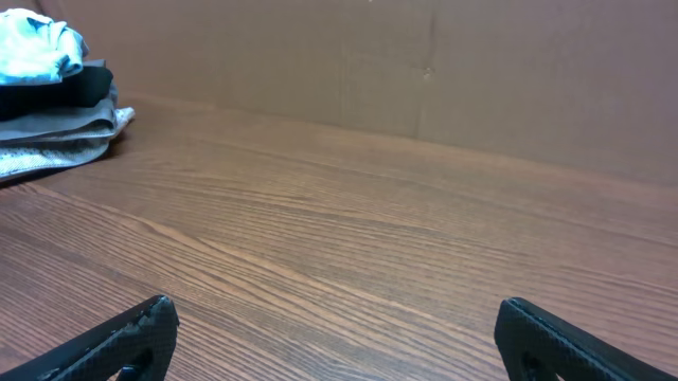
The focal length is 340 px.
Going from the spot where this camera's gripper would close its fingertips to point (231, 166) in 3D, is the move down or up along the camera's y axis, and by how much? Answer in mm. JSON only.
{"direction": "up", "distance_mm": 69}

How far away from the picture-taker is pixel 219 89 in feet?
2.397

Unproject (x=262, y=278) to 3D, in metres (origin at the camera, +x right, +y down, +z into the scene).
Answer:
(-0.071, 0.087, 0.332)

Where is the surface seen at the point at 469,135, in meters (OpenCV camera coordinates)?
(0.227, -0.090, 0.581)

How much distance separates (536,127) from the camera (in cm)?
53.4

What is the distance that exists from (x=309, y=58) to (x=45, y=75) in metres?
0.383

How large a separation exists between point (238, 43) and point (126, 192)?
36.2 centimetres

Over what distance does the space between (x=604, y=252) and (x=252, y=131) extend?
548mm

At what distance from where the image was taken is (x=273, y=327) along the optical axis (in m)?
0.288

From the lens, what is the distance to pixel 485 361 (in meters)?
0.266

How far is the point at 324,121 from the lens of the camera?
67.4cm

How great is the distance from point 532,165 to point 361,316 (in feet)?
1.348

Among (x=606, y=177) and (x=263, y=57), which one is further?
(x=263, y=57)

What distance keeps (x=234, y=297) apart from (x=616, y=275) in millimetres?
378

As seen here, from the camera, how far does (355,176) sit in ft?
1.657

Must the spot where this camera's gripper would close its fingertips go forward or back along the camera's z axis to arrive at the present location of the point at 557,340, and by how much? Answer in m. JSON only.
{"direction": "back", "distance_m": 0.025}

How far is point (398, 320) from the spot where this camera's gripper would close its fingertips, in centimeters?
22.4

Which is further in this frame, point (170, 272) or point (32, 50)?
point (32, 50)

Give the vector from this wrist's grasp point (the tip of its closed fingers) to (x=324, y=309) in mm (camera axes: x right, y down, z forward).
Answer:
(-10, 72, 209)

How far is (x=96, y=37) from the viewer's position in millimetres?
791

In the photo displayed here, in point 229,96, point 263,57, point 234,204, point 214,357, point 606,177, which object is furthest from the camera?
point 229,96

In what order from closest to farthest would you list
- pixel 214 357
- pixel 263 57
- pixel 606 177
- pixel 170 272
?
pixel 214 357
pixel 170 272
pixel 606 177
pixel 263 57

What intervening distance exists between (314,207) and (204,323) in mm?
190

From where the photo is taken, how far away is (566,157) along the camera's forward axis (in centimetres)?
53.9

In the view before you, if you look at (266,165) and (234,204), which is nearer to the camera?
(234,204)

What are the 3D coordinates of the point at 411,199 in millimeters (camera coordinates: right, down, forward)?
(100, 14, 456)

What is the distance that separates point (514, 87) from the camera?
20.40 inches
